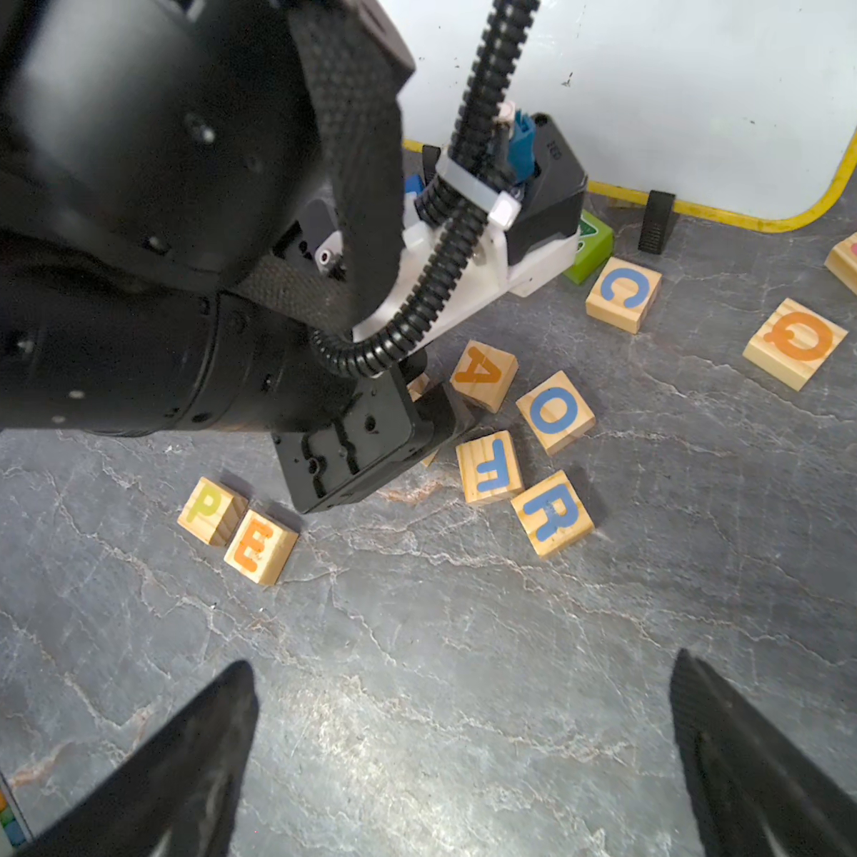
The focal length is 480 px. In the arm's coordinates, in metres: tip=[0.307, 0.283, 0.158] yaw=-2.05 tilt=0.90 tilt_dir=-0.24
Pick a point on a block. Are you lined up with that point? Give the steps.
Block: pixel (798, 341)
Where the gripper would land if lowered straight down: (548, 660)
Error right in the image: about 0.124 m
Error up in the image: about 0.129 m
Image right, in the arm's axes = (cos(yaw), sin(yaw)) = (cos(-2.05), sin(-2.05)) = (-0.461, -0.887)
Image up, in the arm's axes = (-sin(yaw), cos(yaw)) = (0.887, -0.461)
Move = error right * image right + error up * image up = 0.124 * (-0.461, -0.887) + 0.129 * (0.887, -0.461) = (0.057, -0.169) m
Goal = tip + move = (0.307, 0.283) + (0.057, -0.169) = (0.364, 0.114) m
Length of the move = sqrt(0.057^2 + (-0.169)^2) = 0.178 m
Lined up (within 0.02 m)? 0.178 >= 0.02, so no
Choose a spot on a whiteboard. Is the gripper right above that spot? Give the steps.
Whiteboard: pixel (703, 99)
Where the gripper would land if lowered straight down: (548, 660)
Error right in the image: about 0.091 m
Error up in the image: about 0.223 m
Image right, in the arm's axes = (cos(yaw), sin(yaw)) = (cos(-2.05), sin(-2.05)) = (-0.461, -0.887)
Image up, in the arm's axes = (-sin(yaw), cos(yaw)) = (0.887, -0.461)
Move = error right * image right + error up * image up = 0.091 * (-0.461, -0.887) + 0.223 * (0.887, -0.461) = (0.156, -0.184) m
Goal = tip + move = (0.307, 0.283) + (0.156, -0.184) = (0.463, 0.099) m
Length of the move = sqrt(0.156^2 + (-0.184)^2) = 0.241 m
Lined up (within 0.02 m)? 0.241 >= 0.02, so no
